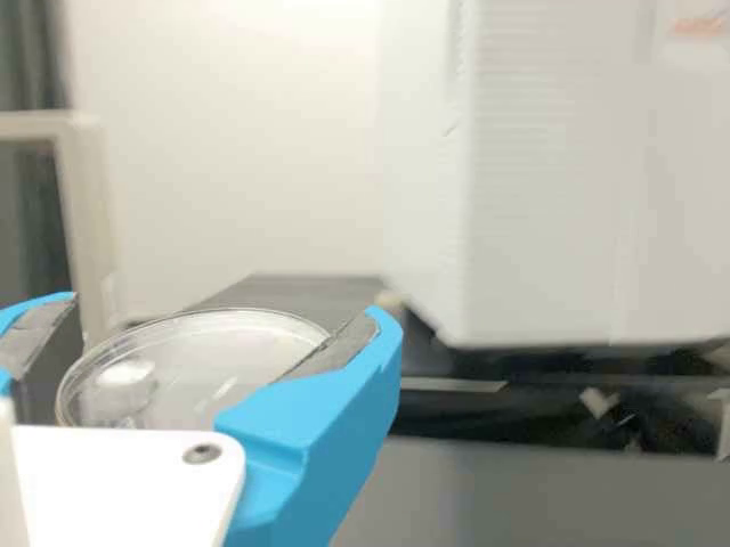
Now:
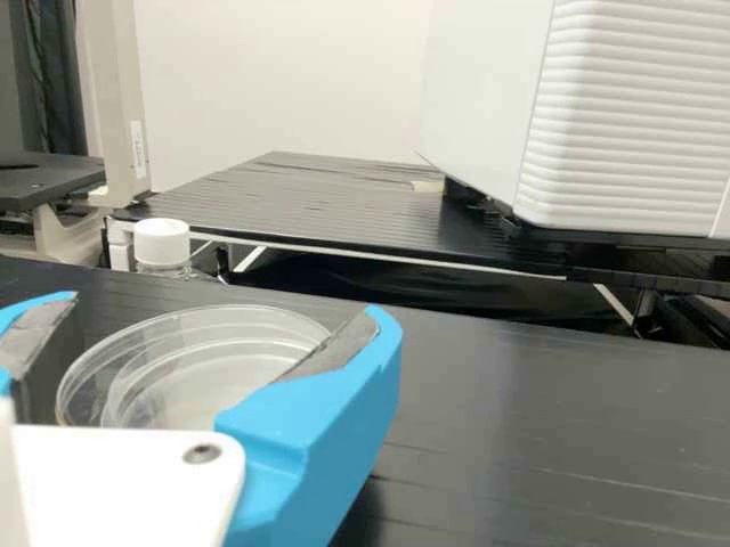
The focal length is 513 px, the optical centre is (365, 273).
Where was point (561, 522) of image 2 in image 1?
out of view
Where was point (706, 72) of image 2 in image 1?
[575, 205]
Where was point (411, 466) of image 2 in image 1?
out of view
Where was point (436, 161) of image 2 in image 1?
[393, 277]
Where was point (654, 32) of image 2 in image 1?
[523, 179]
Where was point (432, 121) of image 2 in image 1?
[388, 241]
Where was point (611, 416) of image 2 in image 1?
[483, 531]
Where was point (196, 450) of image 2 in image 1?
on the gripper
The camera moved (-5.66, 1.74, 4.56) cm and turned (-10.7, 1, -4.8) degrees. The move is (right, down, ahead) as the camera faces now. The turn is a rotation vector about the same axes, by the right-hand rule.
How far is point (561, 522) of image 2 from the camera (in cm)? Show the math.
Same point in image 1: out of view, so can't triangulate
Depth by eye: about 15.0 cm
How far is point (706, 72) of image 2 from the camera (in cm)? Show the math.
Same point in image 1: (575, 205)
Lens distortion: small
With the camera's turn undone = (575, 205) rotated by (10.7, -1, 4.8) degrees = (582, 123)
Shift in x = 582 - 706 = -124 px
Pixels from centre = 582 - 365 = 217 px
Depth = (focal length * move right - pixels from centre * move ahead) / shift = (513 * (-5.66) - 217 * 4.56) / (-124) = (-2903.58 - 989.52) / (-124) = -3893.1 / (-124) = 31.4 cm
